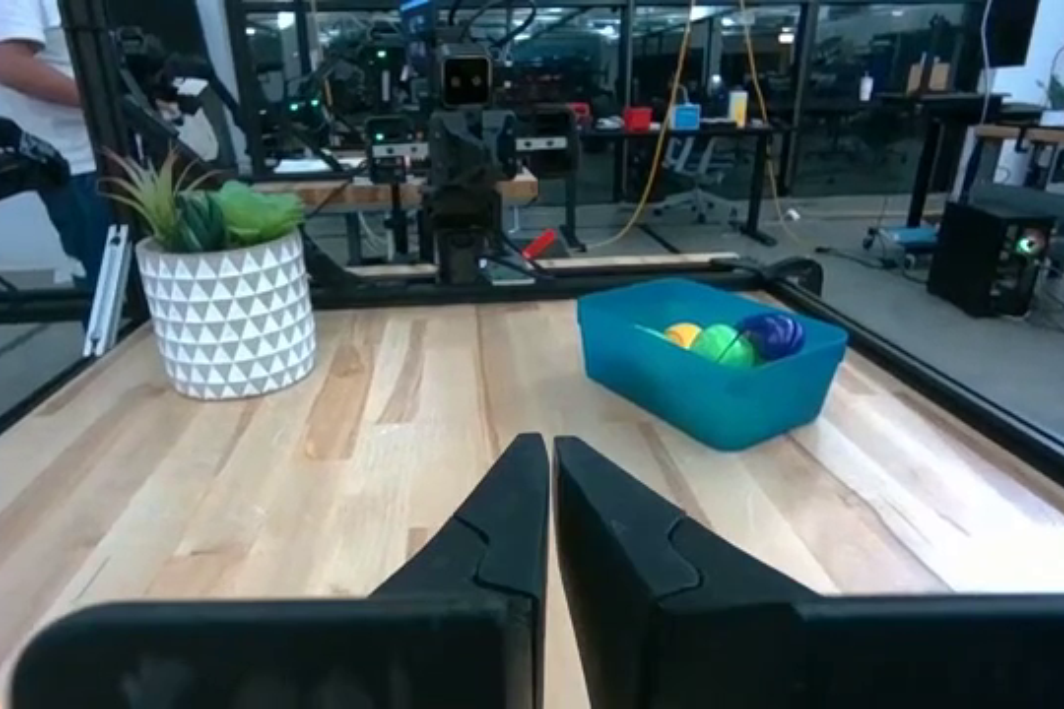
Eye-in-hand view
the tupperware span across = 19.4cm
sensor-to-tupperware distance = 43.1cm
